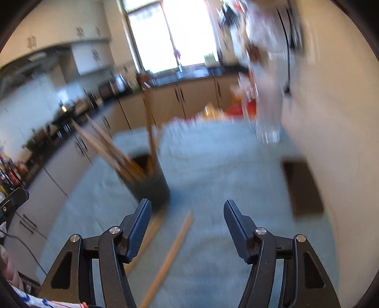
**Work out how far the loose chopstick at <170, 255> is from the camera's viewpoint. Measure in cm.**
The loose chopstick at <170, 255> sits about 20.7 cm away.

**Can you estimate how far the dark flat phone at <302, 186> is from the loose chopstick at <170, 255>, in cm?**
That's roughly 28.9 cm.

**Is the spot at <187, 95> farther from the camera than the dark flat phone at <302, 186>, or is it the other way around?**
That would be the spot at <187, 95>.

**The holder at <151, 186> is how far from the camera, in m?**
The holder at <151, 186> sits about 0.244 m away.

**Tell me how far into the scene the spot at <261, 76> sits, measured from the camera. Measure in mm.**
The depth is 774 mm.

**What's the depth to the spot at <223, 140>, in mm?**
423 mm.

